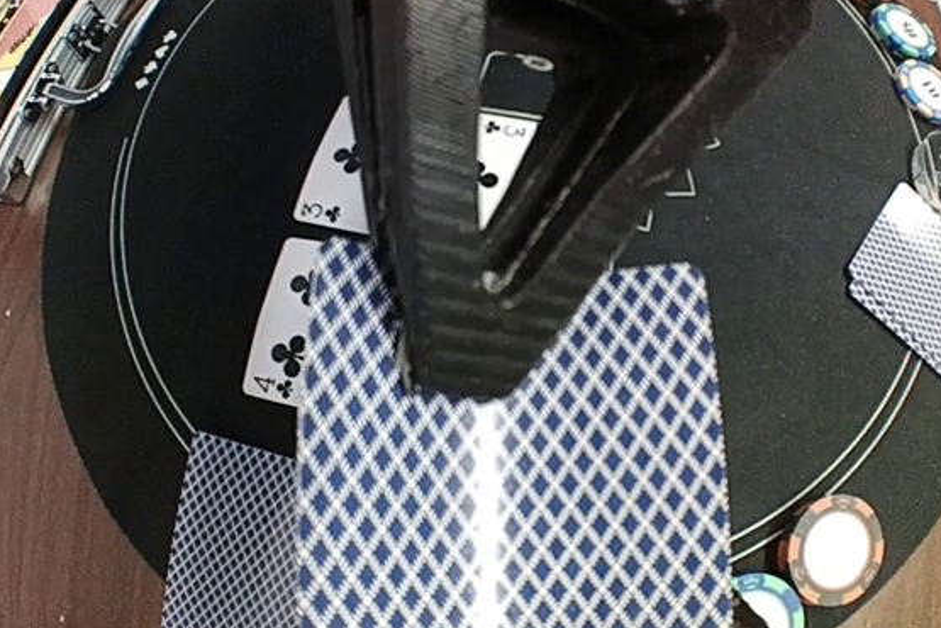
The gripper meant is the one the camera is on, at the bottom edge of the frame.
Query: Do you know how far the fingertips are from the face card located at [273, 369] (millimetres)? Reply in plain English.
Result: 138 mm away.
